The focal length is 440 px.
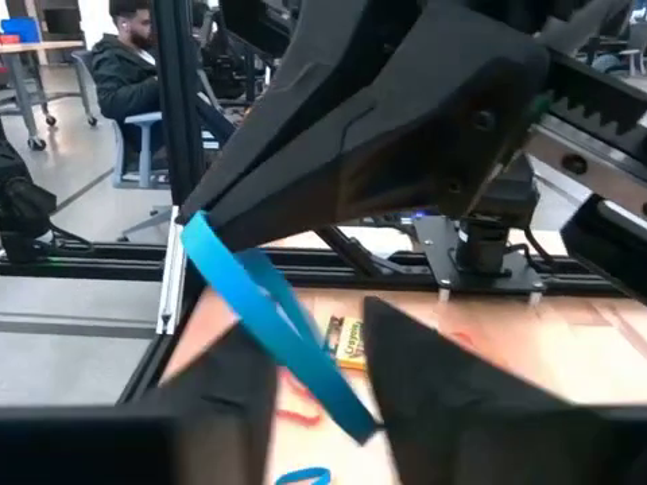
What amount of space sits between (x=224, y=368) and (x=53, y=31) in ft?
20.402

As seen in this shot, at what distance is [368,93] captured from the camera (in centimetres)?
10.1

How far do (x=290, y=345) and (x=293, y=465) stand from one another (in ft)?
0.958

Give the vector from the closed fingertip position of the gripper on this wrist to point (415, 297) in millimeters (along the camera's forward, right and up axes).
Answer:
(439, 111, -49)

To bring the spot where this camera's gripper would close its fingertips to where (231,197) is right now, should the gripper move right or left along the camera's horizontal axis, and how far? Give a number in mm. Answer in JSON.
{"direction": "left", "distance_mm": 21}

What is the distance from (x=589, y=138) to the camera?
0.112 metres

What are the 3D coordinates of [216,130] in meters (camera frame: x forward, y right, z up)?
(0.482, -0.121, 0.127)

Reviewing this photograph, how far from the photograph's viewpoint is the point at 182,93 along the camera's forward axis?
460 millimetres

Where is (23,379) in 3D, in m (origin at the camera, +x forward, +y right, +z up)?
(1.479, -1.081, -0.494)

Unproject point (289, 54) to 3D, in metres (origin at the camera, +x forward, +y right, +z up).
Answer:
(0.109, -0.009, 0.047)

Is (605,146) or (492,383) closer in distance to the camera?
(492,383)

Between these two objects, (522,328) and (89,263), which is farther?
(89,263)

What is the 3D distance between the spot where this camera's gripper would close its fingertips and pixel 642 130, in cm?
8.7

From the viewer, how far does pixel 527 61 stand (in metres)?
0.090

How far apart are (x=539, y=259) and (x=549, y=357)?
172mm

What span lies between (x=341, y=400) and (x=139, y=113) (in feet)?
6.981

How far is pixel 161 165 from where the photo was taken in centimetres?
225.4

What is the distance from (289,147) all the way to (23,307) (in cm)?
227.7

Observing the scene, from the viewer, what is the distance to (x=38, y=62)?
475.8 centimetres

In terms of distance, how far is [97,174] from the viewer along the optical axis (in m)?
3.504

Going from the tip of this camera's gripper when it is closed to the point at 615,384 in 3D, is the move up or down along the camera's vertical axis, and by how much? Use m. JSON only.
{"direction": "down", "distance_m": 0.113}

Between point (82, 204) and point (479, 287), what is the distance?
9.984 ft

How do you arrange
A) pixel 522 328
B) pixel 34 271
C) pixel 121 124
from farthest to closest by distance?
pixel 121 124, pixel 34 271, pixel 522 328

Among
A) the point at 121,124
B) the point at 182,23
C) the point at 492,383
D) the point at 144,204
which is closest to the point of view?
the point at 492,383

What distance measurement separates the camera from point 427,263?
58.5 cm

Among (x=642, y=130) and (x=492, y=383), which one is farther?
(x=642, y=130)

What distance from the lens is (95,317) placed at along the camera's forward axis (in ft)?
6.050
